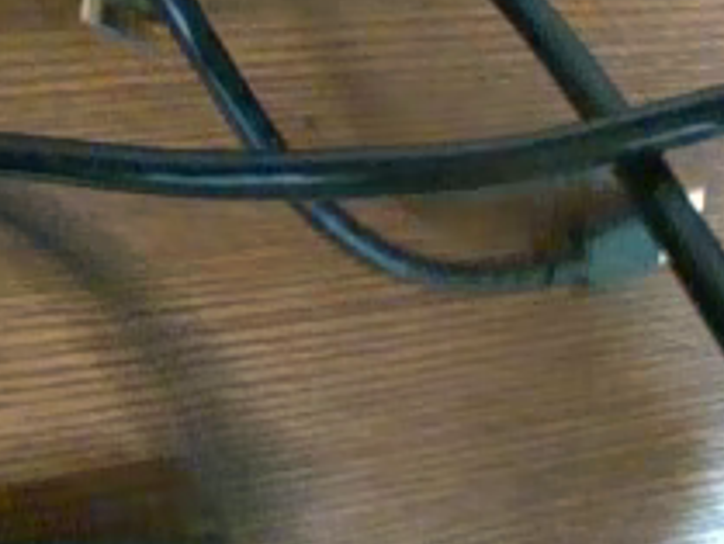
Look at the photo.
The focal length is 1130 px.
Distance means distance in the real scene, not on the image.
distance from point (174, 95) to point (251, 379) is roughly 5 cm
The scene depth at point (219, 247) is 20 cm.
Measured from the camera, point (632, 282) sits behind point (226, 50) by 3 cm.
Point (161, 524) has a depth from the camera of 19 cm.
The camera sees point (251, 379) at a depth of 20 cm.
